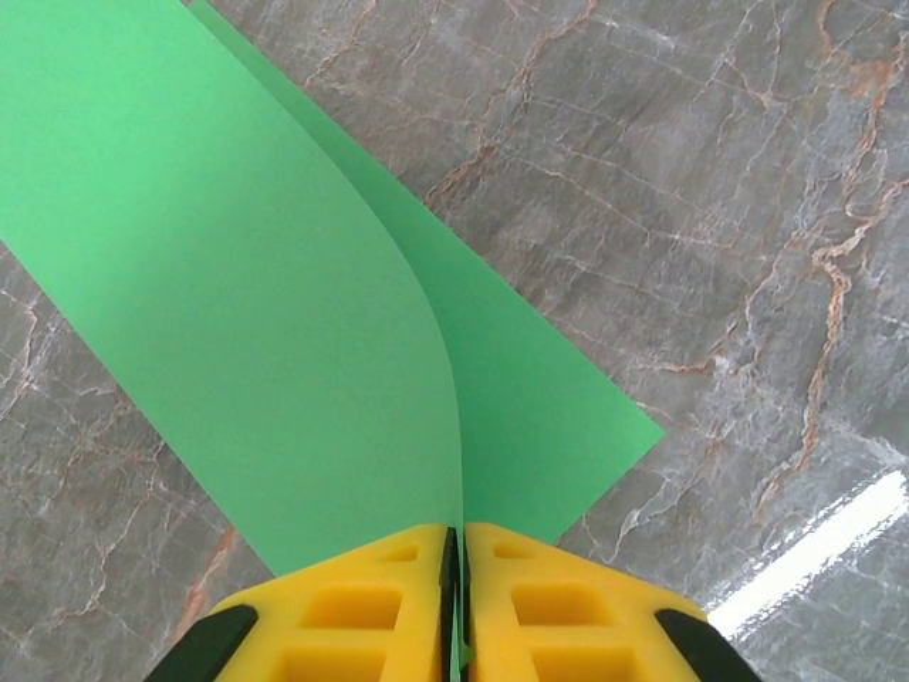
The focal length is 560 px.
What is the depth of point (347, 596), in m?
0.070
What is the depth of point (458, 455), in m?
0.143
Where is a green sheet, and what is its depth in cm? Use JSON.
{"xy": [307, 334], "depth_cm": 15.0}
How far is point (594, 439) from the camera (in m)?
0.137
